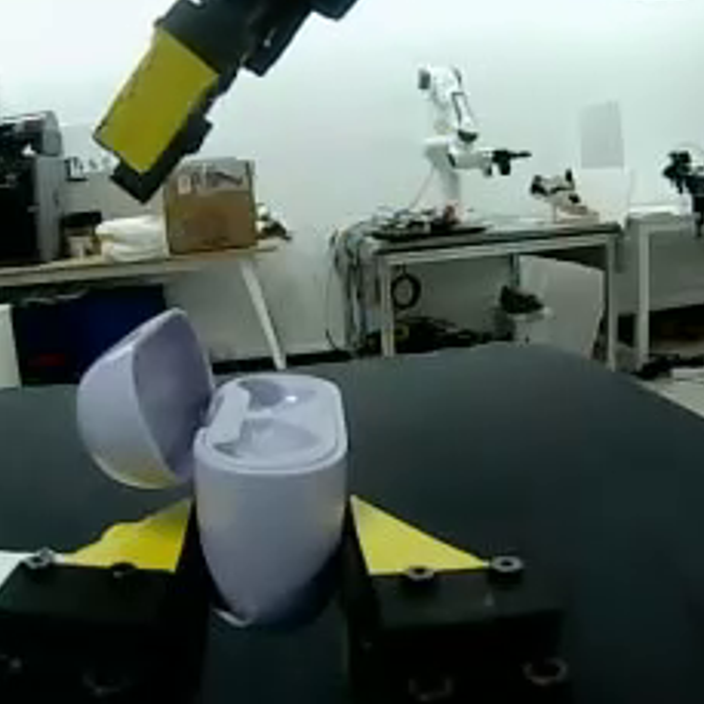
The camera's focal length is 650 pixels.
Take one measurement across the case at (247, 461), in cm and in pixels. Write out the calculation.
Physical span ~ 5.1 cm
Endpoints: (136, 334), (331, 556)
Span in the image = sqrt((331 - 136)**2 + (556 - 334)**2) = 295 px
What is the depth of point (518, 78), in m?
3.064
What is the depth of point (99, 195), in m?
3.001
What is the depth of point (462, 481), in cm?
38.0
